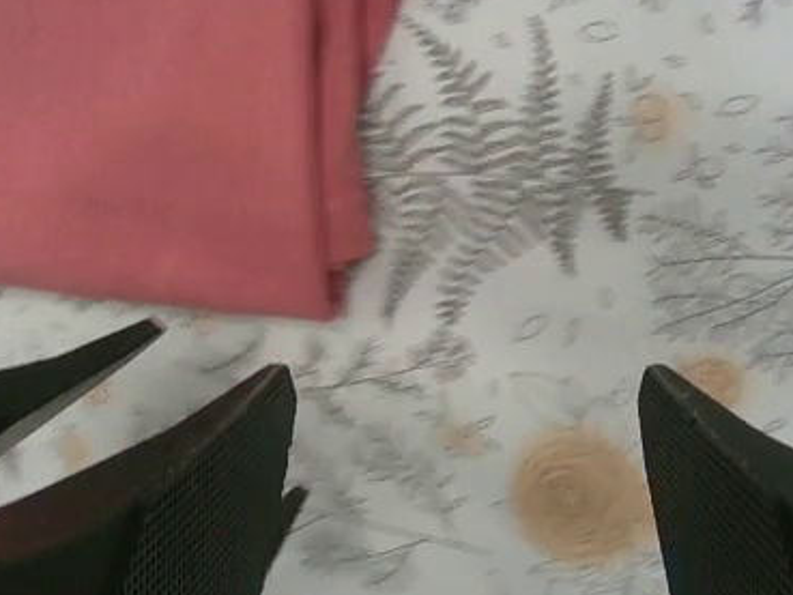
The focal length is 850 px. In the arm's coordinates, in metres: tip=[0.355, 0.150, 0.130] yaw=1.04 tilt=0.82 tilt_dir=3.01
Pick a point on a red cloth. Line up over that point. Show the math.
Red cloth: at (87, 9)
Where the gripper would land: (613, 293)
Gap right in the picture ≈ -0.173 m
Gap up in the picture ≈ 0.090 m
Picture right, in the arm's axes = (cos(yaw), sin(yaw)) = (cos(1.04), sin(1.04)) = (0.506, 0.862)
Picture up, in the arm's axes = (-sin(yaw), cos(yaw)) = (-0.862, 0.506)
Move = gap right · picture right + gap up · picture up = -0.173 · (0.506, 0.862) + 0.090 · (-0.862, 0.506) = (-0.165, -0.104) m
Goal = tip + move = (0.355, 0.150) + (-0.165, -0.104) = (0.190, 0.046) m
Length of the move = √((-0.165)² + (-0.104)²) = 0.195 m
Lined up before the move (within 0.02 m)? 0.195 ≥ 0.02, so no
